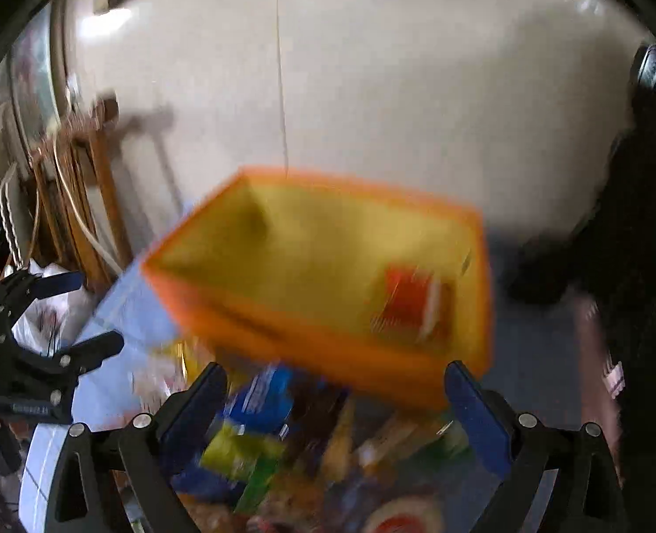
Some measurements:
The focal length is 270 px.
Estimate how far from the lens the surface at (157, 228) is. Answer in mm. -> It's roughly 633mm from the lens.
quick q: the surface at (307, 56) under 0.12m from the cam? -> No.
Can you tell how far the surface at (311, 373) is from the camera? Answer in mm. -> 235mm from the camera.
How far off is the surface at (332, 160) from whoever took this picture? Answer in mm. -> 377mm or so.
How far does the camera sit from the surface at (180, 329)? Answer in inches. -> 12.0in from the camera.
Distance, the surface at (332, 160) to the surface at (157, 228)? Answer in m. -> It's about 0.540m.
